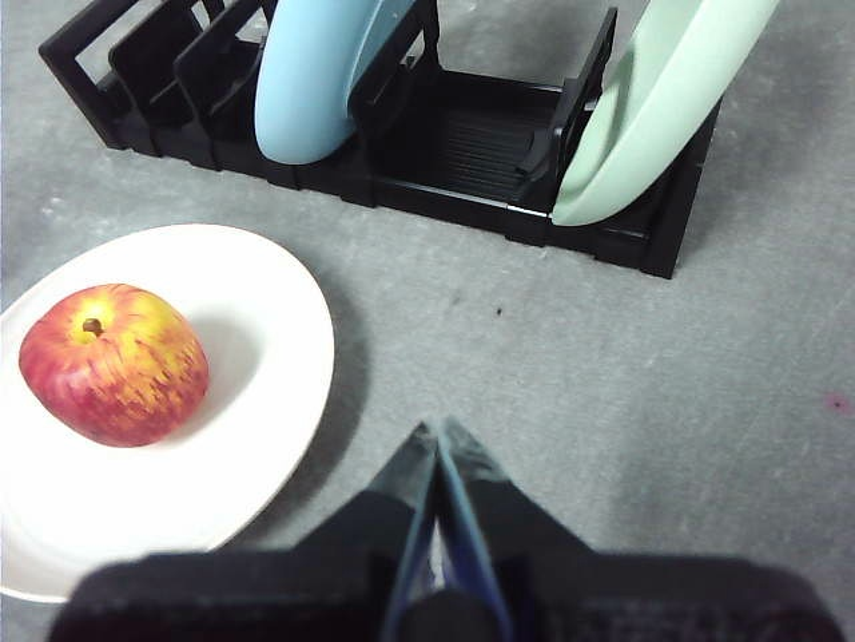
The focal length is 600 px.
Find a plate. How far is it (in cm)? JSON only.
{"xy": [84, 504], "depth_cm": 28.7}
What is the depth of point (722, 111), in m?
0.38
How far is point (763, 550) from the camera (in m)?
0.24
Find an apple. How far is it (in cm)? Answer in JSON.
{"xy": [114, 361], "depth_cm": 25.5}
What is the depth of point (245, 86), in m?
0.42
